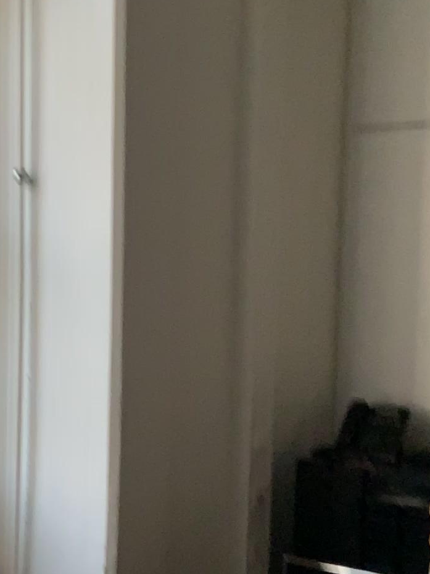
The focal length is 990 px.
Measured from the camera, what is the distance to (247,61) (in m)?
3.09

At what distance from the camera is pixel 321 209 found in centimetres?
341

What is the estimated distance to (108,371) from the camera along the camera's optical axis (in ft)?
8.70

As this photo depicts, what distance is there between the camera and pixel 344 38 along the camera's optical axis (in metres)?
3.47

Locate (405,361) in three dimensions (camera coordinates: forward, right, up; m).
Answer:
(3.32, 0.65, -0.26)

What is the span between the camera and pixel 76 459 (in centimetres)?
274

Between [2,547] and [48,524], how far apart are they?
0.70 feet

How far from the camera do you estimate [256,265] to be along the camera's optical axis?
3.15 metres

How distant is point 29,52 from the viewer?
2.90m

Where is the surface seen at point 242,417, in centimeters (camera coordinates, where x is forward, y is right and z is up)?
(312, 9, -42)

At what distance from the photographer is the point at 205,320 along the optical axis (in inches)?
117

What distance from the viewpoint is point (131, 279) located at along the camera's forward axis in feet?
8.75

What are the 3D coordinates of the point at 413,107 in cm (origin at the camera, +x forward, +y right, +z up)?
(332, 67, 60)
